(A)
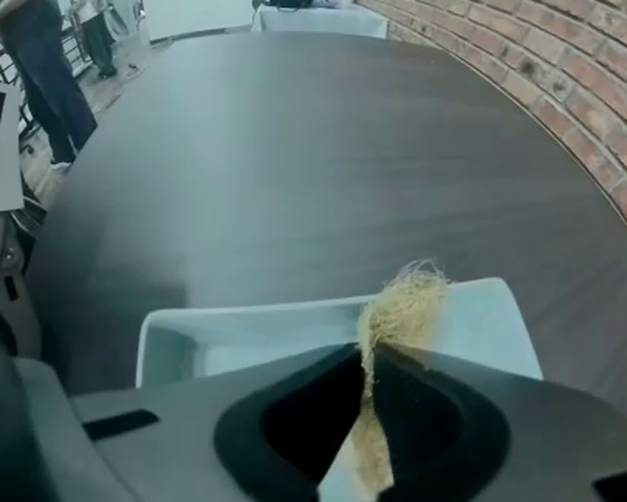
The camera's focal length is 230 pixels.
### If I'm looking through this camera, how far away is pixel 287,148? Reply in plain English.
The depth is 22.1 cm.

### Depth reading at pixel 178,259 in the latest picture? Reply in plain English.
Maybe 16.4 cm.

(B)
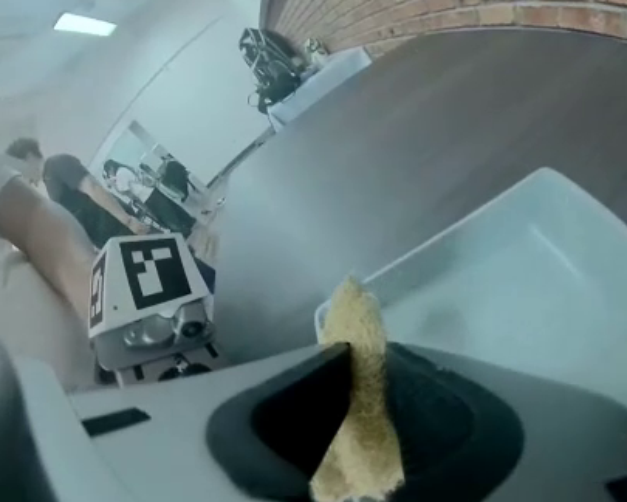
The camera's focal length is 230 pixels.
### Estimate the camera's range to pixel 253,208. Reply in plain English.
45.8 cm.

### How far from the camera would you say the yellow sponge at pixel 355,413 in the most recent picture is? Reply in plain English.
The camera is 10.8 cm from the yellow sponge at pixel 355,413 in the most recent picture.

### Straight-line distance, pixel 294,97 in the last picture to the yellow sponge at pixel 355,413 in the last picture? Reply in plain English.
They're about 123.0 cm apart.

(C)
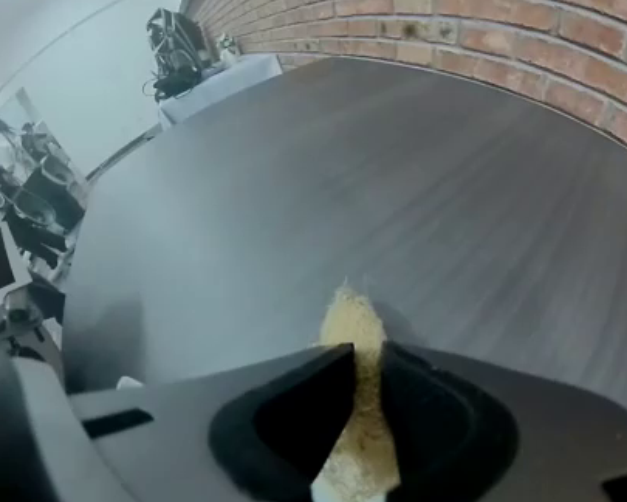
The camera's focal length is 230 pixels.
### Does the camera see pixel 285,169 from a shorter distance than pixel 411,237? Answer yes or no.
no

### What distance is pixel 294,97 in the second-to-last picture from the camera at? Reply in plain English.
Somewhere near 101.1 cm.

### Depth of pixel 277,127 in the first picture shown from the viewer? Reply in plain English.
Estimated at 23.8 cm.

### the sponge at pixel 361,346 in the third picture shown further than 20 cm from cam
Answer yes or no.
no

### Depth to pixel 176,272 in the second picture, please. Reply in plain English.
Somewhere near 19.9 cm.

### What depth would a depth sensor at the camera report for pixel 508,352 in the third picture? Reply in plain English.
Estimated at 11.0 cm.

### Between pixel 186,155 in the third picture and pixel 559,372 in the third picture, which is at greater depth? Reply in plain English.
That would be pixel 186,155 in the third picture.

